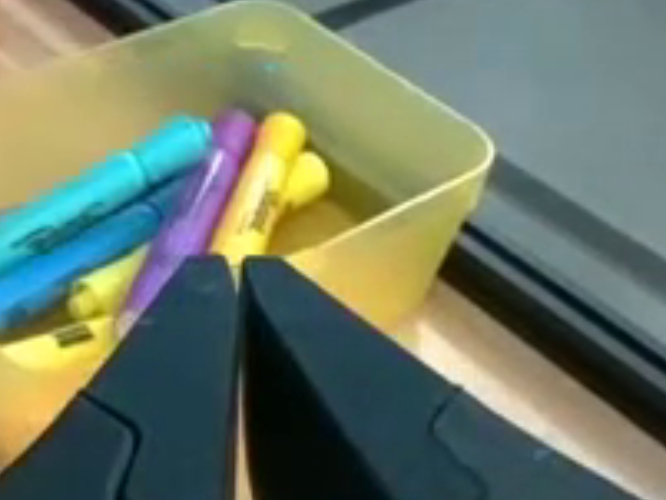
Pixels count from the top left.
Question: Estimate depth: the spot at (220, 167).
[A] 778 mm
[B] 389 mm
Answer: B

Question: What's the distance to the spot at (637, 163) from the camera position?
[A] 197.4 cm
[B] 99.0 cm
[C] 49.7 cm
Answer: A

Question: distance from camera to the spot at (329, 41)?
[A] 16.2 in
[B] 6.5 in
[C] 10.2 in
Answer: A

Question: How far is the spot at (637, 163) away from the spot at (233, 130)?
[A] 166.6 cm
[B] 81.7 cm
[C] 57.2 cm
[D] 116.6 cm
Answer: A

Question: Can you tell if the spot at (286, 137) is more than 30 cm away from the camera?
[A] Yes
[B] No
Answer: A

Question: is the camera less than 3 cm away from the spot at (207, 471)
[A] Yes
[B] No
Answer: B

